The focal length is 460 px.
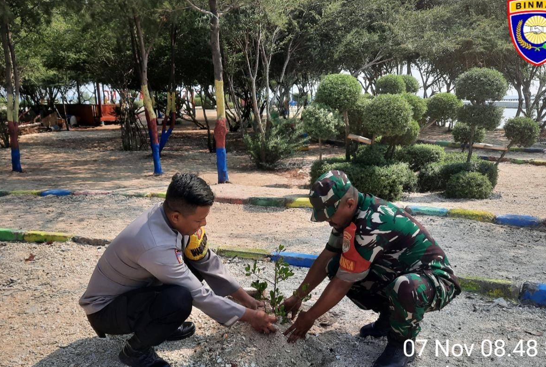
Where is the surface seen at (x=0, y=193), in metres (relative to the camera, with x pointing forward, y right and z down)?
(7.38, -4.38, 0.16)

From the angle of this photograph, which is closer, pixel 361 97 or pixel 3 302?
pixel 3 302

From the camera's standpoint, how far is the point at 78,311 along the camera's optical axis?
329cm

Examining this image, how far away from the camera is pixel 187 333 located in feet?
9.69

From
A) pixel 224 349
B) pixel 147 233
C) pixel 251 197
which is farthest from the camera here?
pixel 251 197

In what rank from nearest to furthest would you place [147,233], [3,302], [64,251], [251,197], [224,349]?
[147,233], [224,349], [3,302], [64,251], [251,197]

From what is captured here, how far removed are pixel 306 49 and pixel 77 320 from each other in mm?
11924

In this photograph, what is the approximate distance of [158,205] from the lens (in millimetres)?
2543

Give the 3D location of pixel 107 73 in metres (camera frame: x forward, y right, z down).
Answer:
(14.60, -5.26, -3.49)

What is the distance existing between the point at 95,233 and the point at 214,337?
2.85m

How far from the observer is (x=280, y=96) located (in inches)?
633

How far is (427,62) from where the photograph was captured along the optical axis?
72.4 feet

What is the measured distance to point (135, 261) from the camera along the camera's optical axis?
2.31m

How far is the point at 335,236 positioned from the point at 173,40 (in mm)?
11090

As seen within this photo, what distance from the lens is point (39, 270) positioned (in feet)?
13.5

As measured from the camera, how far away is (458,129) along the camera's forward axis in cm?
959

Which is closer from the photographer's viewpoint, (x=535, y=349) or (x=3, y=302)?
(x=535, y=349)

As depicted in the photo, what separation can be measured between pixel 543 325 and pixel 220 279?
2.25 m

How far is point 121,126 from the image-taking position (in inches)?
568

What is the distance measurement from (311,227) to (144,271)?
136 inches

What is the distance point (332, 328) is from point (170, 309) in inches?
49.1

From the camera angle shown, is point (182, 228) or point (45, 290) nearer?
point (182, 228)

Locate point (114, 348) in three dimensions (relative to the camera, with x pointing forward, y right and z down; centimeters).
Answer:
(283, -98, 102)
